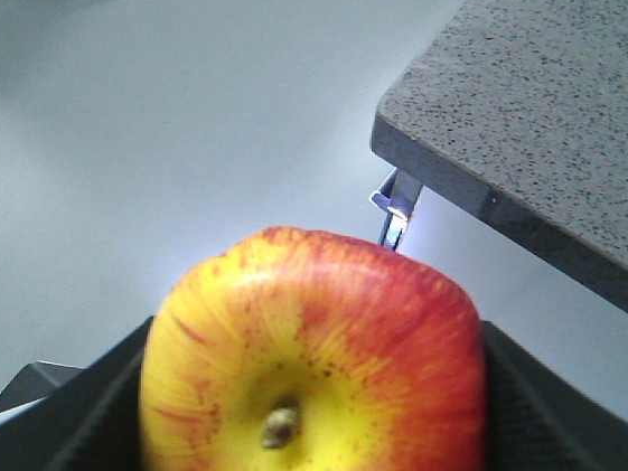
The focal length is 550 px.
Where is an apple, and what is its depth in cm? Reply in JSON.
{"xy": [315, 375], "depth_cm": 9.3}
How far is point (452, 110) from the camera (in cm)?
30.7
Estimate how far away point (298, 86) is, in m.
1.370
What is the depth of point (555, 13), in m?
0.340
